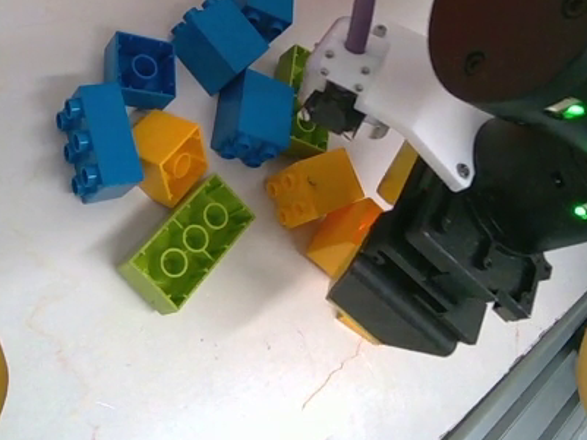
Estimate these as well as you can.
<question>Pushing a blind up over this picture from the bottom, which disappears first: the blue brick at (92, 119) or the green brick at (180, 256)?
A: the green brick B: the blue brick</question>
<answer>A</answer>
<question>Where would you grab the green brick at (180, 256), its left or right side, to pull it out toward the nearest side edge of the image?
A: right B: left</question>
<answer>B</answer>
